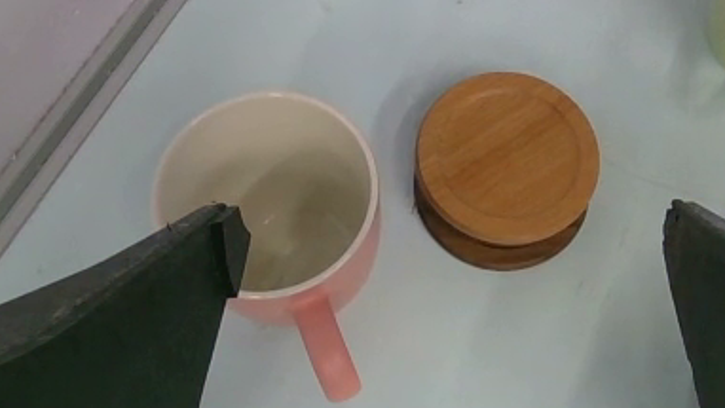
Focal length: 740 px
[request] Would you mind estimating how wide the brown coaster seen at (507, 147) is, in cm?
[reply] Measured across, the brown coaster seen at (507, 147) comes to 8.7 cm.
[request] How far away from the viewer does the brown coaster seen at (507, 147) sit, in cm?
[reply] The distance between the lens and the brown coaster seen at (507, 147) is 36.3 cm.
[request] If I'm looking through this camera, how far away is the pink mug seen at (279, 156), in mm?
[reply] The range from the camera to the pink mug seen at (279, 156) is 320 mm.
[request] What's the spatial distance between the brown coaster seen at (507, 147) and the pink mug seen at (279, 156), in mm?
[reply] The direct distance between the brown coaster seen at (507, 147) and the pink mug seen at (279, 156) works out to 110 mm.
